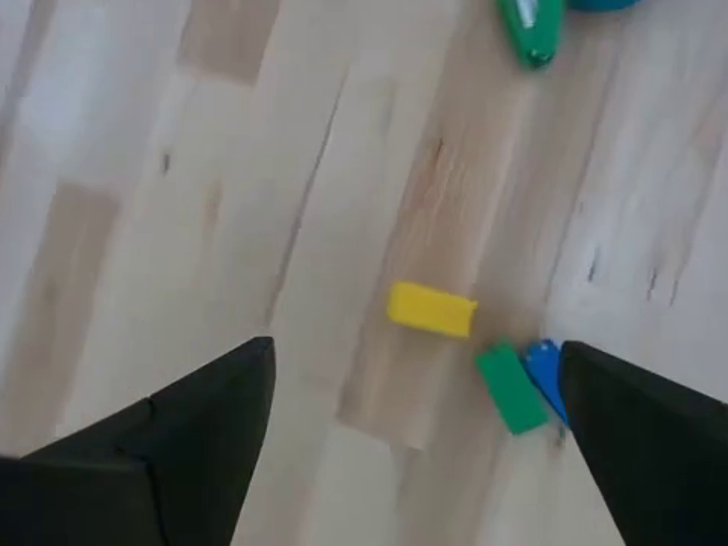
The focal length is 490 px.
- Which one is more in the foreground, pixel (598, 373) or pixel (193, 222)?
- pixel (598, 373)
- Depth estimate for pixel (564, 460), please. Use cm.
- about 22.2 centimeters
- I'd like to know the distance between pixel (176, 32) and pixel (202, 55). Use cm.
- about 1.9 centimeters
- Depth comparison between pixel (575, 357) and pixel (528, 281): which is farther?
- pixel (528, 281)
